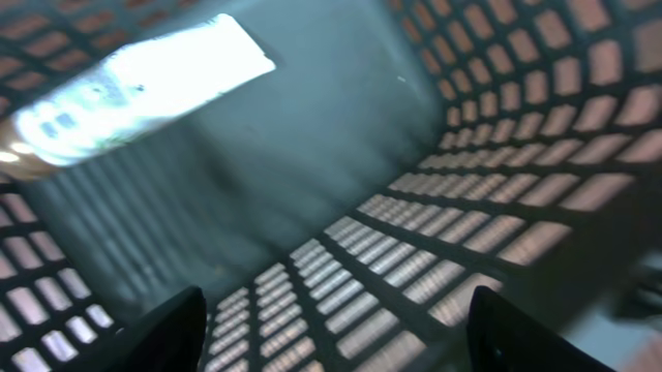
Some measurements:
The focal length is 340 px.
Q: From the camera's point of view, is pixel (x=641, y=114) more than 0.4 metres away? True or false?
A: false
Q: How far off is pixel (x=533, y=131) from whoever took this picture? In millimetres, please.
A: 219 millimetres
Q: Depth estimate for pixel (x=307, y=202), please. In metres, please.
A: 0.317 metres
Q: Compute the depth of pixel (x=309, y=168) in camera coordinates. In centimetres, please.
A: 31.9 centimetres
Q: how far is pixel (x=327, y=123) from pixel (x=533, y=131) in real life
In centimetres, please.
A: 17.4 centimetres
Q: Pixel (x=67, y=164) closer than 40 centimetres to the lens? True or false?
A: true
